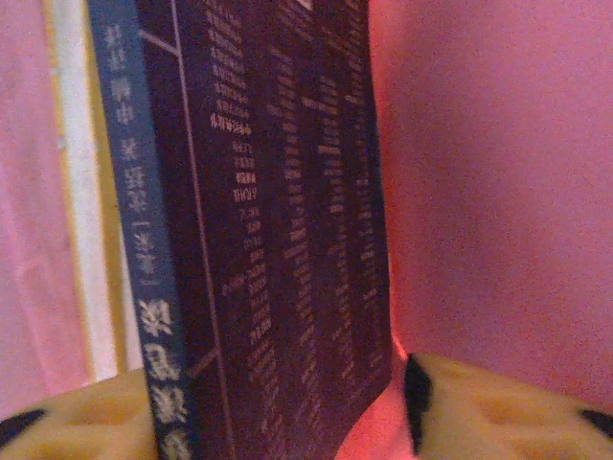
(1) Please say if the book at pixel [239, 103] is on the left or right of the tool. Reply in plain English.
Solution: Pretty sure it's left.
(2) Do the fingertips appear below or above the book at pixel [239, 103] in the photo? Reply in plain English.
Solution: In the photo, the fingertips are below the book at pixel [239, 103].
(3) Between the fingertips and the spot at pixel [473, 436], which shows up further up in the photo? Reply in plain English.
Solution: In the photo, the fingertips appear further up.
